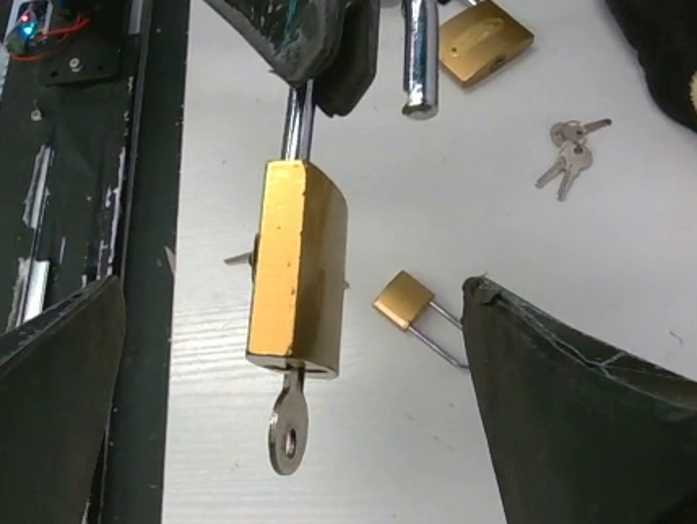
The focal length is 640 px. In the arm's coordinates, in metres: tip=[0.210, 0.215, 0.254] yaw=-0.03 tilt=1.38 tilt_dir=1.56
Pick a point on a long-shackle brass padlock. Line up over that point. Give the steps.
Long-shackle brass padlock: at (298, 256)
Spot straight below the gripper: (292, 290)
Error right in the picture ≈ 0.005 m
Error up in the picture ≈ -0.005 m (measured parallel to the ground, though from here the point appears above the landing spot)
Picture right, in the arm's axes = (cos(yaw), sin(yaw)) = (cos(-0.03), sin(-0.03)) = (1.000, -0.030)
Picture up, in the arm's axes = (-sin(yaw), cos(yaw)) = (0.030, 1.000)
Move = error right * picture right + error up * picture up = 0.005 * (1.000, -0.030) + (-0.005) * (0.030, 1.000) = (0.005, -0.005) m
New position = tip + move = (0.210, 0.215) + (0.005, -0.005) = (0.215, 0.210) m
Distance to move = sqrt(0.005^2 + (-0.005)^2) = 0.007 m
Lined up before the move (within 0.02 m)? 0.007 < 0.02, so yes
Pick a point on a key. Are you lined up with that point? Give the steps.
Key: at (566, 131)
Spot straight below the gripper: (292, 290)
Error right in the picture ≈ 0.157 m
Error up in the picture ≈ 0.200 m
Picture right, in the arm's axes = (cos(yaw), sin(yaw)) = (cos(-0.03), sin(-0.03)) = (1.000, -0.030)
Picture up, in the arm's axes = (-sin(yaw), cos(yaw)) = (0.030, 1.000)
Move = error right * picture right + error up * picture up = 0.157 * (1.000, -0.030) + 0.200 * (0.030, 1.000) = (0.163, 0.195) m
New position = tip + move = (0.210, 0.215) + (0.163, 0.195) = (0.373, 0.410) m
Distance to move = sqrt(0.163^2 + 0.195^2) = 0.254 m
Lined up (within 0.02 m)? 0.254 >= 0.02, so no
